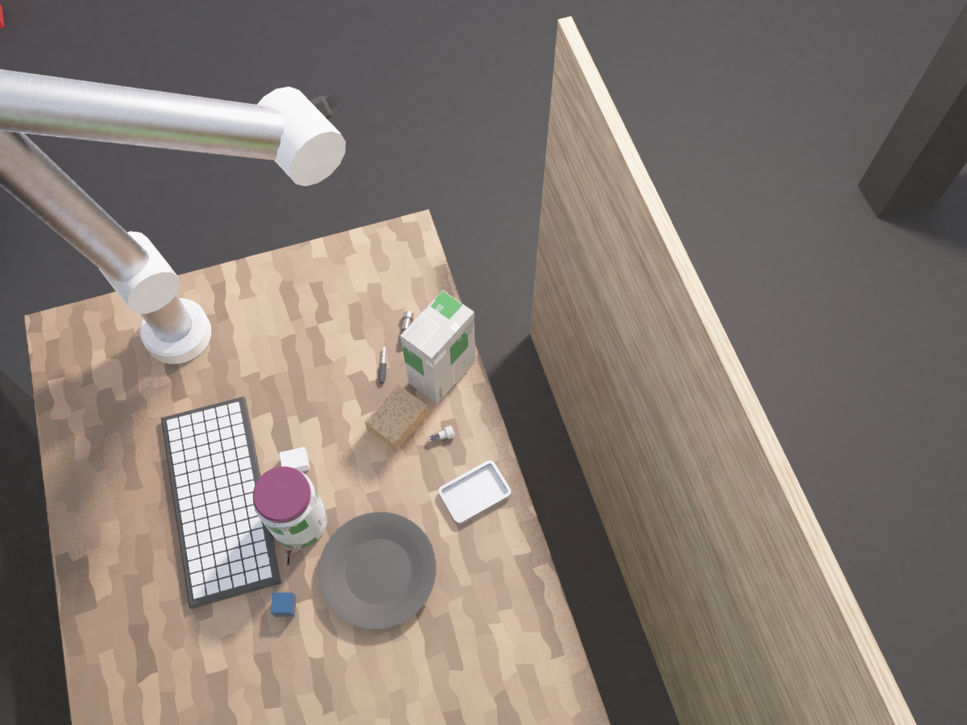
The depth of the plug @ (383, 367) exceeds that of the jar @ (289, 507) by 0.23 meters.
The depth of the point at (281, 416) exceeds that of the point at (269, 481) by 0.19 meters.
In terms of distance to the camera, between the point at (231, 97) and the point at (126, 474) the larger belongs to the point at (231, 97).
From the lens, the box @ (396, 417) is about 1.40 meters away.
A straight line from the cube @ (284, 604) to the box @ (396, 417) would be 0.31 meters long.
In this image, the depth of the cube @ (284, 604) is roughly 1.29 meters.
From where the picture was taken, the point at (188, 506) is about 1.36 meters away.
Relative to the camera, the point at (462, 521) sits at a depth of 1.36 meters.
